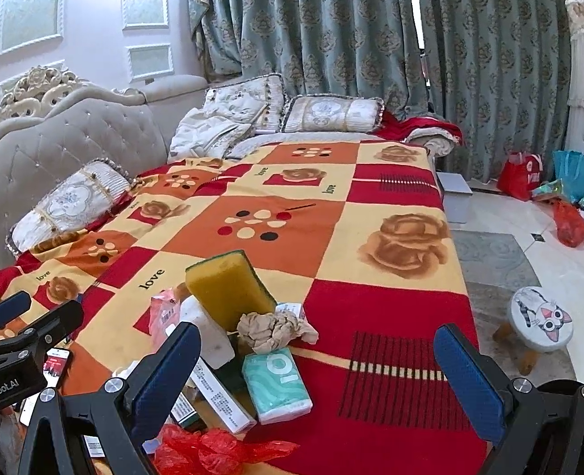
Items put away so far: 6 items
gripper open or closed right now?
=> Open, jaws wide apart
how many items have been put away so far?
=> 6 items have been put away so far.
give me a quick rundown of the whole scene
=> It's a bedroom with a big bed covered in a patterned bedspread, with a pile of small household items near the front. Cushions and a tufted headboard are on the left, and patterned curtains hang at the back. A small round stool and some bags sit on the floor to the right.
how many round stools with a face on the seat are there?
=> Just one
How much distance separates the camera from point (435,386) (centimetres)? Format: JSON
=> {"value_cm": 23.5}
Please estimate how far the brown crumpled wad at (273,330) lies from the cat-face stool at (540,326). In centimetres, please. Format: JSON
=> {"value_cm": 82.3}
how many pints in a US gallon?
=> There are 8 pints in a US gallon.
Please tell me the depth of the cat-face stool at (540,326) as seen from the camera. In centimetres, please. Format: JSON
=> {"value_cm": 54.7}
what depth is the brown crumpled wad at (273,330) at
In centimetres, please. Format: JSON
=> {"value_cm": 27.2}
